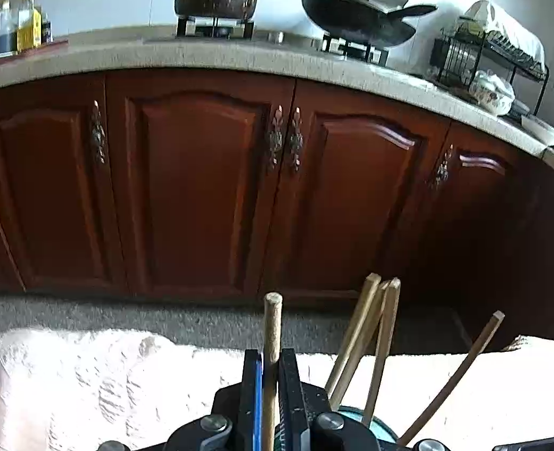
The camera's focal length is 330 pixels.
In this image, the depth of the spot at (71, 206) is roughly 73.6 cm.
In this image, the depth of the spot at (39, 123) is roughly 59.6 cm.
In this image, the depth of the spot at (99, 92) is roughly 59.4 cm.
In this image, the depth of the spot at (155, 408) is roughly 24.4 cm.
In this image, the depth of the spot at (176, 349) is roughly 28.4 cm.
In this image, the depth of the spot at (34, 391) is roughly 21.6 cm.
